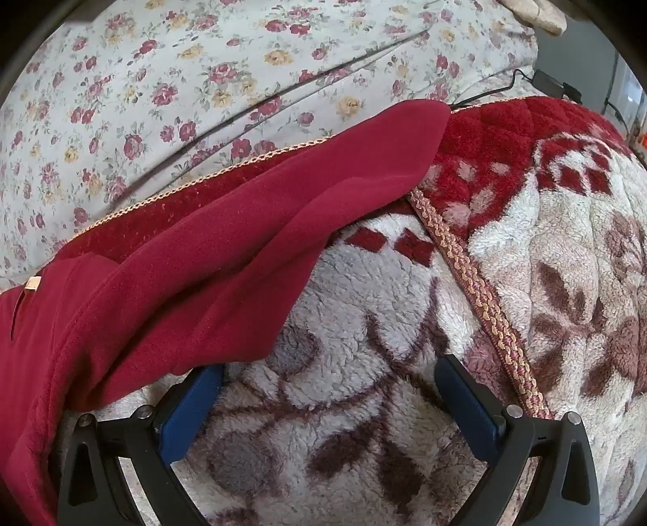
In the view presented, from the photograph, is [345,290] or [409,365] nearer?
[409,365]

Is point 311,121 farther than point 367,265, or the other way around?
point 311,121

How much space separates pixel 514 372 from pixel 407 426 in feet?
0.19

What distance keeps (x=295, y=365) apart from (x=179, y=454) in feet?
0.21

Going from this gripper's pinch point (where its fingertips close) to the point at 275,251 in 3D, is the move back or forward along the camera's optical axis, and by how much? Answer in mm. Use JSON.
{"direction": "back", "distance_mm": 30}

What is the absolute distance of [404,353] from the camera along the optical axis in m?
0.10

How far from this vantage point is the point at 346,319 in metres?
0.12

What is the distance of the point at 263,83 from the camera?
16.4 centimetres

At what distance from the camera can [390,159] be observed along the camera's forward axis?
130 mm

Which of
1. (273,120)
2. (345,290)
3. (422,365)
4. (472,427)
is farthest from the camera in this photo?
(273,120)

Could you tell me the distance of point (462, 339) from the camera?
0.10 m

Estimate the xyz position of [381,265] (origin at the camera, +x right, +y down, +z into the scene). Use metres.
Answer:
(0.030, -0.012, 0.132)

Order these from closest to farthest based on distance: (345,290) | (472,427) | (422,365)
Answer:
(472,427), (422,365), (345,290)

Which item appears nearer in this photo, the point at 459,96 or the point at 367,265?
the point at 367,265

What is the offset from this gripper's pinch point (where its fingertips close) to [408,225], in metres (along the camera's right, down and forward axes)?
(0.051, -0.076, 0.020)

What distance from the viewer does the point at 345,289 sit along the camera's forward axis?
0.407 ft

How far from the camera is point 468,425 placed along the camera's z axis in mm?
70

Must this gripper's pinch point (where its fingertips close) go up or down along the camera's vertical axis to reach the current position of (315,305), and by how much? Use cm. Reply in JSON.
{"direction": "up", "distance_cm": 2.8}

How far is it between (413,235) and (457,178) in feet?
0.18

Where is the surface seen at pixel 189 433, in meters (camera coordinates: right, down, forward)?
(-0.051, 0.055, 0.071)

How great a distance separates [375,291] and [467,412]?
72 mm

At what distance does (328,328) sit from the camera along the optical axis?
114 millimetres

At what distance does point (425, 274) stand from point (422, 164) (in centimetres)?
6.6

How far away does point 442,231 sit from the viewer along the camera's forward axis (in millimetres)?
136

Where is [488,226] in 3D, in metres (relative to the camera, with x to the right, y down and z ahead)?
(0.096, -0.036, 0.122)

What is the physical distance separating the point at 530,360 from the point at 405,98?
0.25m

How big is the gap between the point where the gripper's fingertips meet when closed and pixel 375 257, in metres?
0.06
